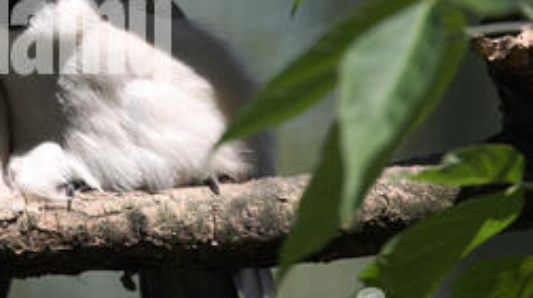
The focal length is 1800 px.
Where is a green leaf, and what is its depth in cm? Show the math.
Location: (392, 87)
Endpoints: (341, 218), (436, 3)
Apparent span = √((436 − 341)² + (218 − 3)²) = 235 px
Physical span ≈ 7.0 cm
Distance = focal length × physical span ÷ apparent span = 1800 × 7.0 ÷ 235 = 53.6 cm
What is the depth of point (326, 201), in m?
0.571
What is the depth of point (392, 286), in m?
0.618
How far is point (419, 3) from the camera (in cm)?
54.3
